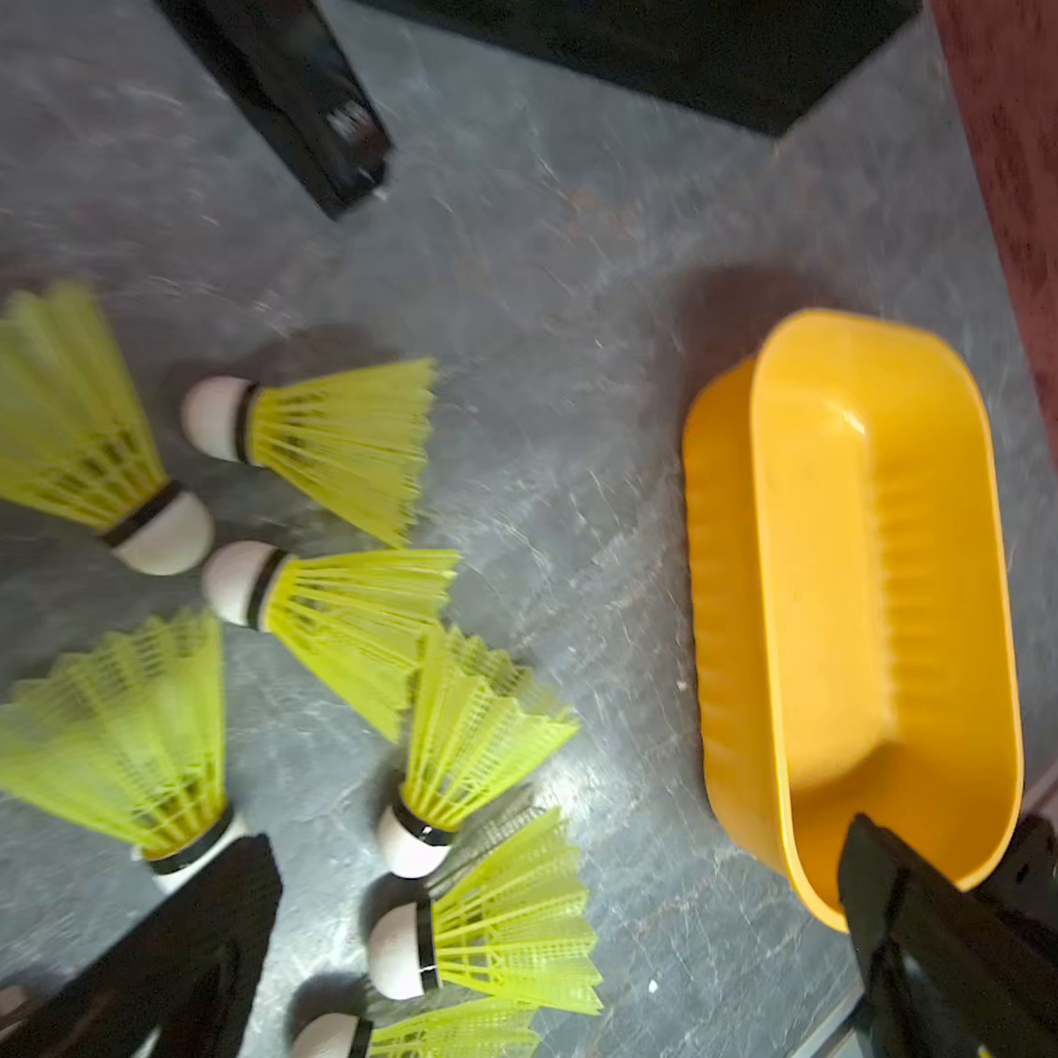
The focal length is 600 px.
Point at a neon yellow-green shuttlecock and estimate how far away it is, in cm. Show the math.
Location: (335, 431)
Endpoints: (183, 428), (425, 455)
Size in pixels = √((425 − 183)² + (455 − 428)²) = 244 px
Physical size ≈ 8.0 cm
Depth = focal length × physical size / size in pixels = 600 × 8.0 / 244 = 19.7 cm
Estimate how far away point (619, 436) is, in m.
0.289
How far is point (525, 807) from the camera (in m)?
0.252
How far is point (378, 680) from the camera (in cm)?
18.4
